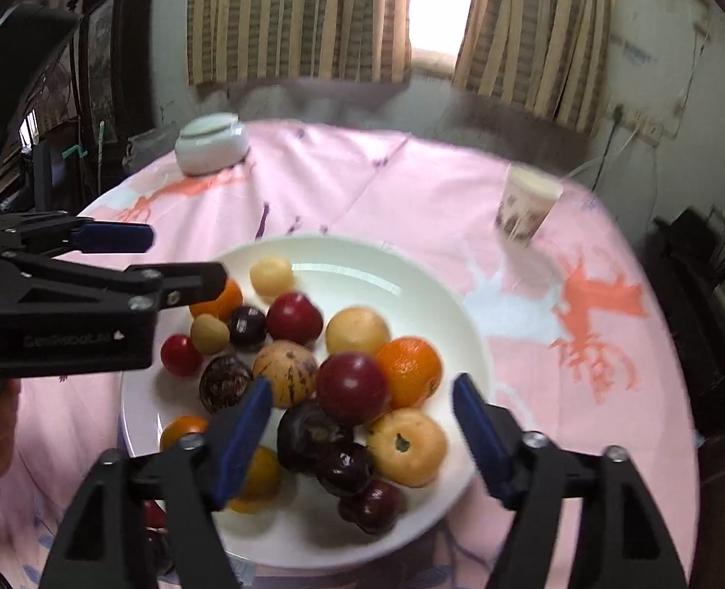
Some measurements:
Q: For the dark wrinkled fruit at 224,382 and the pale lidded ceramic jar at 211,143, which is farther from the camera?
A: The pale lidded ceramic jar.
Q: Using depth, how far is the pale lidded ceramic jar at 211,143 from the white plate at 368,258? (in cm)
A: Roughly 36.4 cm in a straight line.
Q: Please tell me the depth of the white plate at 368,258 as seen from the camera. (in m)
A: Roughly 0.267 m from the viewpoint.
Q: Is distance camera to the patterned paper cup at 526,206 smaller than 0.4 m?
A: yes
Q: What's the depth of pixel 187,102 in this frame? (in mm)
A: It's about 1083 mm away.
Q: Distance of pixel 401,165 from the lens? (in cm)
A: It's roughly 46.4 cm from the lens.
